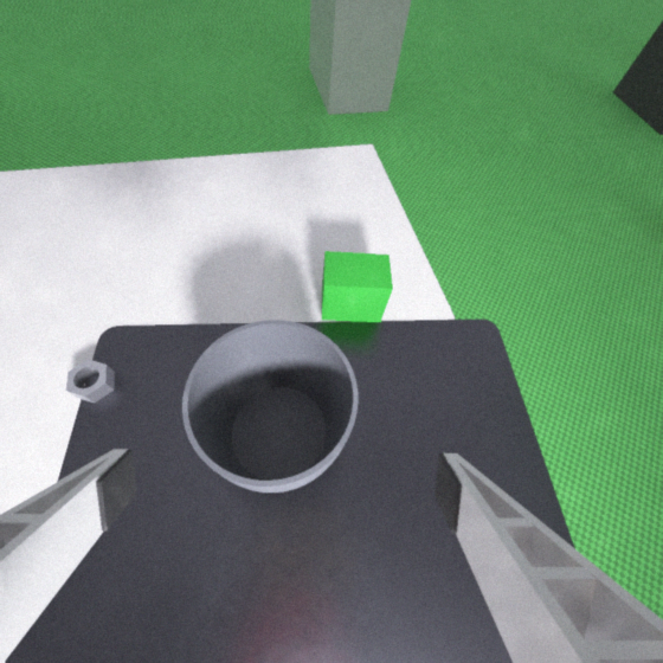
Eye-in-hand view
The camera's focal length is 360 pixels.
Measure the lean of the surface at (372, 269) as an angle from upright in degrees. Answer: 90 deg
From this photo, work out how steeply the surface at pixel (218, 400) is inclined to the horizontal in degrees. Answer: 82 deg
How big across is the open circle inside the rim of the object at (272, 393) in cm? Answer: 8.5 cm
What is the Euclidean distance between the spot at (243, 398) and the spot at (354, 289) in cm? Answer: 11.5 cm
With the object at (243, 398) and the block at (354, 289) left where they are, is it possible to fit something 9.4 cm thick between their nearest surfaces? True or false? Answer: False
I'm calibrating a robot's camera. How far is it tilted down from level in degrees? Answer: 60 deg
